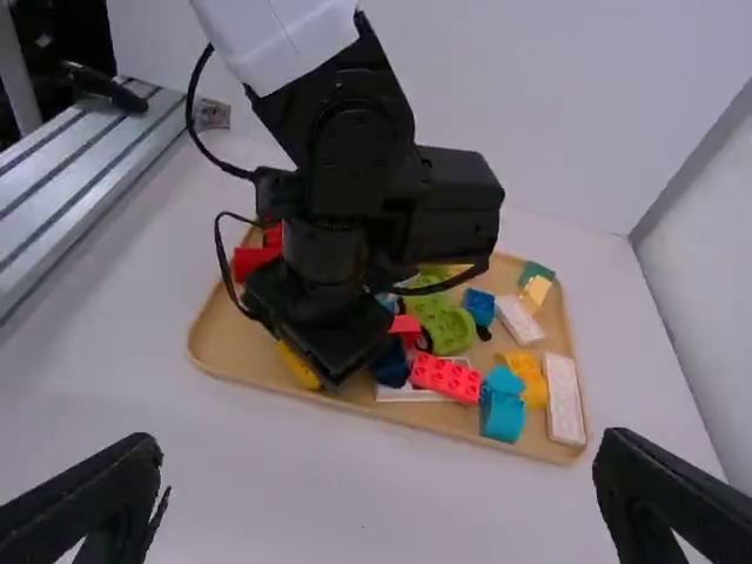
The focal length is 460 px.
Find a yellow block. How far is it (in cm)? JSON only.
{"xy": [523, 363], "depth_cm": 45.7}
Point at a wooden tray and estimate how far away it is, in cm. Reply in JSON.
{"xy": [230, 347], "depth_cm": 41.9}
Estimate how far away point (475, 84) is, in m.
0.585
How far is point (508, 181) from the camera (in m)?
0.672
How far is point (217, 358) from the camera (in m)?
0.407
